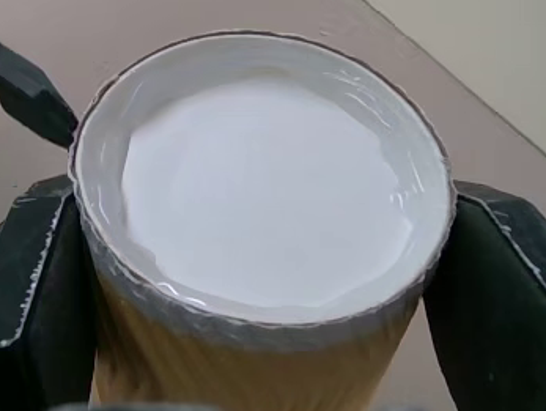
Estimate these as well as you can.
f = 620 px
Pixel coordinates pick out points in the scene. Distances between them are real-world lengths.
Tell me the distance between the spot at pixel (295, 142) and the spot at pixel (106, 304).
about 3.6 cm
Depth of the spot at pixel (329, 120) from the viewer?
about 9.7 cm
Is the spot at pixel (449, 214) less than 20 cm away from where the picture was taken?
yes
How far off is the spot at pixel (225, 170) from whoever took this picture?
about 8.9 cm
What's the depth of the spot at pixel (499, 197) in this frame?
about 8.9 cm
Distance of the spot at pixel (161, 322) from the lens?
about 7.5 cm
